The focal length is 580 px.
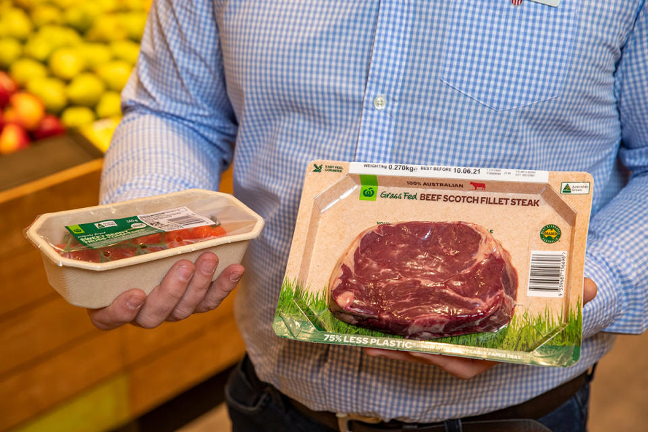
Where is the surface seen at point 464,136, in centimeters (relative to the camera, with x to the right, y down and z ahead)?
(26, -15, 106)

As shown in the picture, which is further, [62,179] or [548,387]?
[62,179]

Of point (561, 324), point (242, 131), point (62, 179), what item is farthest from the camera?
point (62, 179)

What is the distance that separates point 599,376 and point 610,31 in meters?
2.62

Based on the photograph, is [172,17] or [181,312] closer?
[181,312]

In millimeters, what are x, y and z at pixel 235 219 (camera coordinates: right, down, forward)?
(-156, 7, 1016)

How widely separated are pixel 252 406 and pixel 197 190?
1.92 ft

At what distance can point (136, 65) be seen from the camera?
1.39 metres

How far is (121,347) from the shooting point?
2.28m

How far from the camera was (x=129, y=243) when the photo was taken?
3.04ft

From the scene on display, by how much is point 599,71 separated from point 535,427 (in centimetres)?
73

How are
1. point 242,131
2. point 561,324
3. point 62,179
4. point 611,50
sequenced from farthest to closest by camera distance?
1. point 62,179
2. point 242,131
3. point 611,50
4. point 561,324

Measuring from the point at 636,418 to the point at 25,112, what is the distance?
3.07m

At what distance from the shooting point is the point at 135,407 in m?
2.45

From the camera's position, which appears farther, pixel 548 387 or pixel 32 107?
pixel 32 107

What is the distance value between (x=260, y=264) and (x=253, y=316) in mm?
145

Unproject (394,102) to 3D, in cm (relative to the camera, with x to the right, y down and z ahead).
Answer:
(13, -21, 107)

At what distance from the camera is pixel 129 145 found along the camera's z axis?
1.26 m

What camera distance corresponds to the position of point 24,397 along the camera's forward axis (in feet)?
6.78

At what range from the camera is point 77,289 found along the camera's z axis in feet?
2.83

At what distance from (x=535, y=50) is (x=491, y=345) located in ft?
1.73

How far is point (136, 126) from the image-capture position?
130 centimetres

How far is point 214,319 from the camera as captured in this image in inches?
99.9
